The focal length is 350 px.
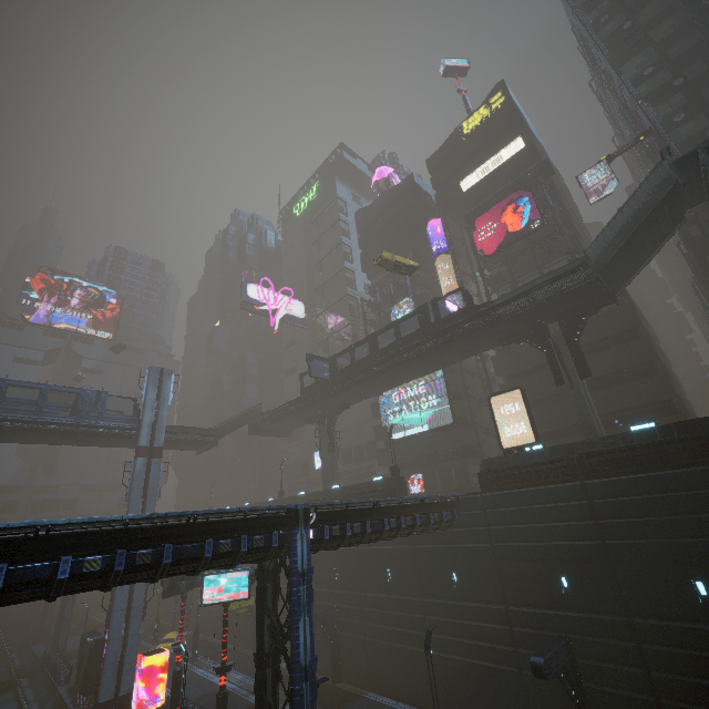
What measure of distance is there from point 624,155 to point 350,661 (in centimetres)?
7113

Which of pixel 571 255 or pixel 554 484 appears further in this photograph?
pixel 571 255

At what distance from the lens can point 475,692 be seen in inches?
806

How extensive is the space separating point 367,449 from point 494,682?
107ft

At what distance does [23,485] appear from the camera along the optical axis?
74500 millimetres

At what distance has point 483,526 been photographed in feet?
72.9

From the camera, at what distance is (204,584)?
63.6 feet

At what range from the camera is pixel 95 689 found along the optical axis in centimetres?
2788

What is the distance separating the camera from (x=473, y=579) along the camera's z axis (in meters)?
22.0

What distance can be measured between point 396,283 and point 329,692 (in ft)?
131

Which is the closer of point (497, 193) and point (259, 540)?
point (259, 540)

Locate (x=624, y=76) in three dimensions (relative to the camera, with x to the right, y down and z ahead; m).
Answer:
(23.48, -24.16, 30.86)

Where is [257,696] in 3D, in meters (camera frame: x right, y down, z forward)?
(-3.87, 13.63, 14.14)

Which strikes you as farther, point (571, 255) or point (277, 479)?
point (277, 479)

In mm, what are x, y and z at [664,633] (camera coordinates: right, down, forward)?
(13484, 12133, 15438)

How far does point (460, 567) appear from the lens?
894 inches

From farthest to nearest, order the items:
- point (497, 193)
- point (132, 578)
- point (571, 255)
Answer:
point (497, 193)
point (571, 255)
point (132, 578)

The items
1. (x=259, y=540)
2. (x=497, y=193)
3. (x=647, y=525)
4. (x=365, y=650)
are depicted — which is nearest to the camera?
(x=259, y=540)

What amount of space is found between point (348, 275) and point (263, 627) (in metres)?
57.6

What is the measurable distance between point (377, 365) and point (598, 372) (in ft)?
60.1

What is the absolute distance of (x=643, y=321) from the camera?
30.1 metres

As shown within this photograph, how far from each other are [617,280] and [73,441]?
4595 cm

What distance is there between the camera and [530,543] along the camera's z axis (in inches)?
788
